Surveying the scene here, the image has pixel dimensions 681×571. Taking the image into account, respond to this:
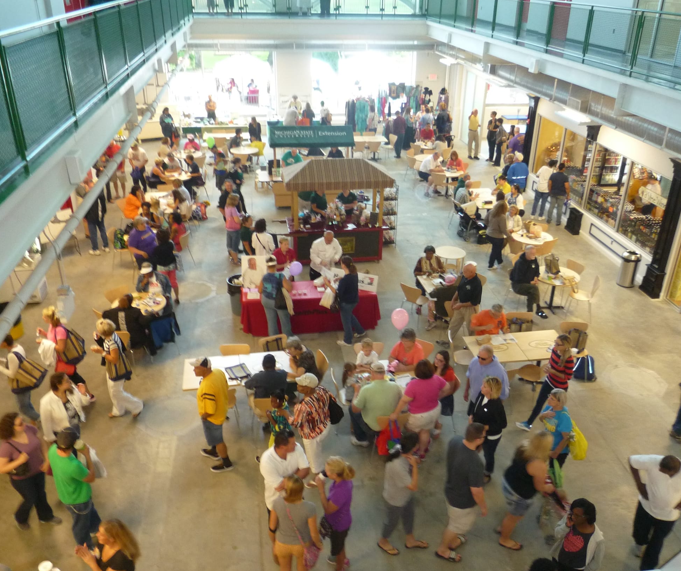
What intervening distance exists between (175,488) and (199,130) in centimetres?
1768

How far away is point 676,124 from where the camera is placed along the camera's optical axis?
744 cm

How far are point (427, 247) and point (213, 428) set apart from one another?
5.12m

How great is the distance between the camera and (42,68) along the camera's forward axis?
15.2 ft

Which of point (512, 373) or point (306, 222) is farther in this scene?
point (306, 222)

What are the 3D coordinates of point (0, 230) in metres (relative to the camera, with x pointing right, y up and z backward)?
(-2.27, 0.37, -3.83)

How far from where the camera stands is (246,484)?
22.5 feet

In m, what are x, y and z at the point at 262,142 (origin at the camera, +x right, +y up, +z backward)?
(-2.62, 4.83, -19.41)

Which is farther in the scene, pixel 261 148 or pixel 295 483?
pixel 261 148

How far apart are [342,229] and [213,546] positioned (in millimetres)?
7537

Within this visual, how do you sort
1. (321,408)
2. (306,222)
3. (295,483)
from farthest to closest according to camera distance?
(306,222) > (321,408) > (295,483)

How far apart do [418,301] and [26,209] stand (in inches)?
268

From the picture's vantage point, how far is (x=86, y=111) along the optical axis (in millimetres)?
5757

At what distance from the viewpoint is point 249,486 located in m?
6.82

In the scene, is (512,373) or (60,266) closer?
(60,266)

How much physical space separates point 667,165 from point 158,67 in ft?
32.9

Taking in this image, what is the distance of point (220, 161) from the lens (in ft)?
50.4

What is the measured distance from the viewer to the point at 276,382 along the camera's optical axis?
674 centimetres

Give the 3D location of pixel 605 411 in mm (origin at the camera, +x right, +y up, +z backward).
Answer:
(3744, -1780, -8121)

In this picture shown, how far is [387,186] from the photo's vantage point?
38.8 feet

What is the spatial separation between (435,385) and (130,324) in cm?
484

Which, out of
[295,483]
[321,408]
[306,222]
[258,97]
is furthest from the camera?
[258,97]

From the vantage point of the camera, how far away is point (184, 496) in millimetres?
6685
